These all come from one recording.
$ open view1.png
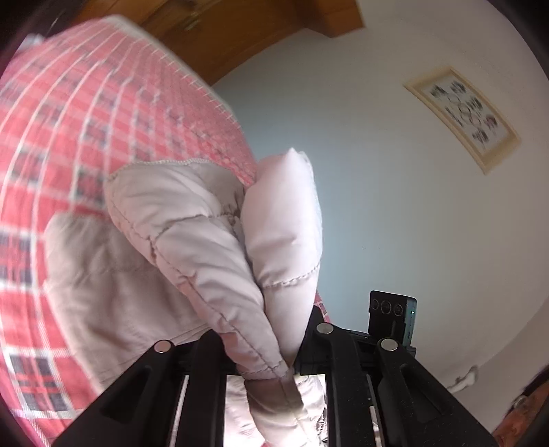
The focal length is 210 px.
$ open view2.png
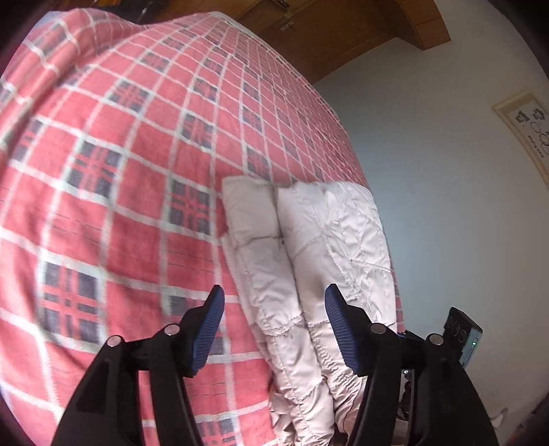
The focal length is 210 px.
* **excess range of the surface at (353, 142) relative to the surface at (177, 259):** 144.9 cm
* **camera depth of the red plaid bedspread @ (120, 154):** 12.9 cm
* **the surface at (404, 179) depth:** 119.7 cm
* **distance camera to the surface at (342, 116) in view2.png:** 177.3 cm
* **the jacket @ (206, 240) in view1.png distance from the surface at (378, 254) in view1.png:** 117.7 cm
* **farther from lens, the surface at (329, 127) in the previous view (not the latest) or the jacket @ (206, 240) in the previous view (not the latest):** the surface at (329, 127) in the previous view (not the latest)
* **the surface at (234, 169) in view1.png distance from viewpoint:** 62.0 cm
